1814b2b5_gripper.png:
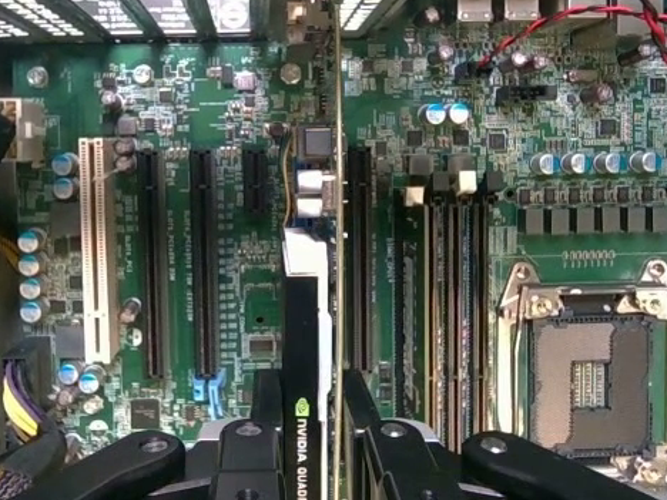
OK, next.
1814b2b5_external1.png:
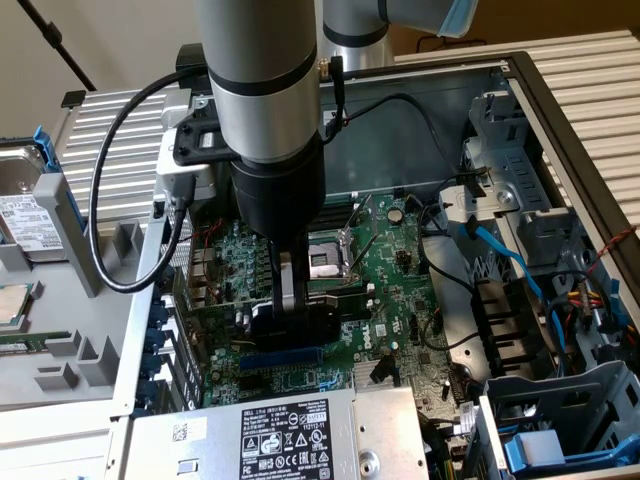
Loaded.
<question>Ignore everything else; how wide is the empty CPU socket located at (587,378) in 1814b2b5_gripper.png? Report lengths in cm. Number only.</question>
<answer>5.0</answer>
